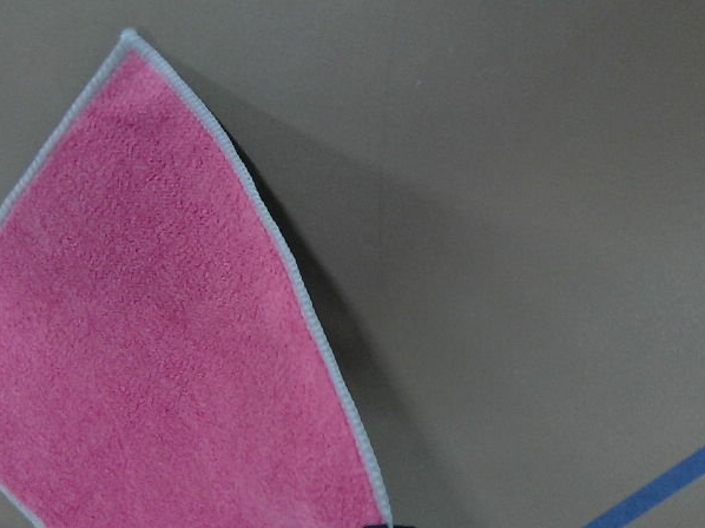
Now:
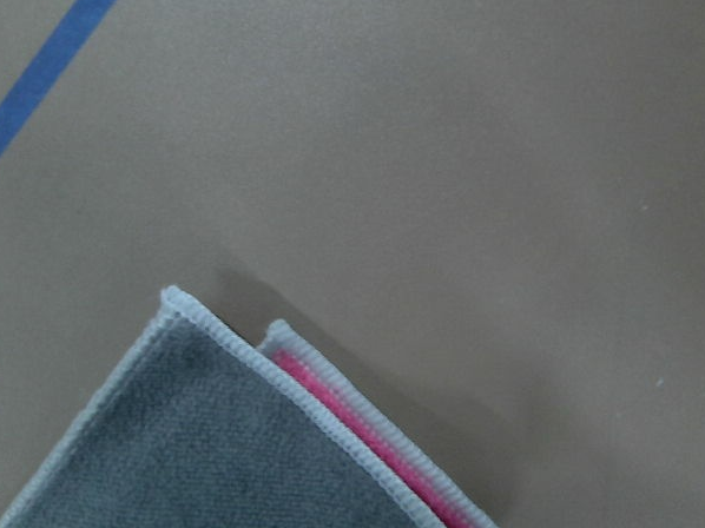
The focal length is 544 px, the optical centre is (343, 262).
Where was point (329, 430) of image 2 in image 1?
[195, 115]
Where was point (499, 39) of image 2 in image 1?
out of view
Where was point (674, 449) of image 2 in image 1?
[430, 132]
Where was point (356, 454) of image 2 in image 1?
[213, 132]
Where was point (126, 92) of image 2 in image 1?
out of view
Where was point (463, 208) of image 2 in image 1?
out of view
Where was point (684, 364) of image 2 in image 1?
[438, 67]
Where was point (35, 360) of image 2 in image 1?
[5, 70]
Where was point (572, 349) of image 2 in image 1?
[361, 56]
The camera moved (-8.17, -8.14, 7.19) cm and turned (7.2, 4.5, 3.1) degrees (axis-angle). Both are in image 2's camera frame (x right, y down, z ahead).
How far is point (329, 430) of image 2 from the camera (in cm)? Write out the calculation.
Match in image 1: (195, 115)
Lens distortion: small
Corrected for the turn = (195, 115) rotated by (-7.2, -4.5, -3.1) degrees = (146, 193)
Parallax in y = 193 - 430 = -237 px
Pixels from centre = 193 - 262 = -69 px
Depth = (focal length · move down - pixels from centre · move ahead) / parallax = (544 · (-8.14) - (-69) · 7.19) / (-237) = (-4428.16 - (-496.11)) / (-237) = -3932.05 / (-237) = 16.6 cm
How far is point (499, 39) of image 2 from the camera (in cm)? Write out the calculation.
Match in image 1: out of view, so can't triangulate
Depth ≈ 15.5 cm
